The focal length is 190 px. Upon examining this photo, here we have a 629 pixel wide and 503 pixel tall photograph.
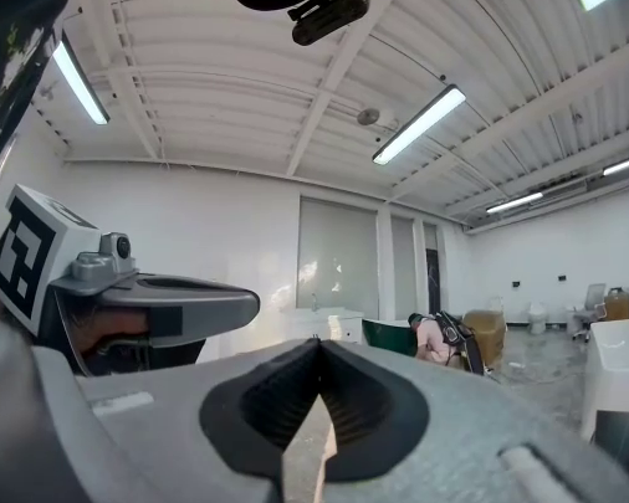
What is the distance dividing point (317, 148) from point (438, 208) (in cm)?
337.7

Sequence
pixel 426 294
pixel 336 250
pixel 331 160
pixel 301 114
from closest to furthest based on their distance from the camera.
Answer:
pixel 301 114 → pixel 331 160 → pixel 336 250 → pixel 426 294

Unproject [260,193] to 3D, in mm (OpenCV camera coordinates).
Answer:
(-868, -937, 2871)

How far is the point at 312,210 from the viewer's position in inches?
129.79

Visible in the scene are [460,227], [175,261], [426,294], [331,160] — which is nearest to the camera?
[175,261]

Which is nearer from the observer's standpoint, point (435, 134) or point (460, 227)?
point (435, 134)

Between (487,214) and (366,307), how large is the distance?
4.46 meters

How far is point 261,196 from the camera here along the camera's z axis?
2.87 meters

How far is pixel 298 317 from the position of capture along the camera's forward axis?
2.25 m

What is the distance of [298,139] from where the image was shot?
6.840ft

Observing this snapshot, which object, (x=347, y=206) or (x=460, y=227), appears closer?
(x=347, y=206)

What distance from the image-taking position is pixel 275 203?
9.623 ft

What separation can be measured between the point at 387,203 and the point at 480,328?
2881 millimetres

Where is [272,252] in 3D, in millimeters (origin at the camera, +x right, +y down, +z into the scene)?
(-628, 19, 2791)

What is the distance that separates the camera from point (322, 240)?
326.4 cm

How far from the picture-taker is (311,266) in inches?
122.40

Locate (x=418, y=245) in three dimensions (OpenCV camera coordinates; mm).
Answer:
(2395, -139, 4010)

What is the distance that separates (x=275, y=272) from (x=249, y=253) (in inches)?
18.67

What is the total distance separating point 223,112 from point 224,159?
844 millimetres

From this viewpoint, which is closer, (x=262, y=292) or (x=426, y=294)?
(x=262, y=292)

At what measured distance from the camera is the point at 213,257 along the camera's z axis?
97.81 inches

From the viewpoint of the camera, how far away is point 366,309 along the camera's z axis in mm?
3362

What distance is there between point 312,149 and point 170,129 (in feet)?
6.57
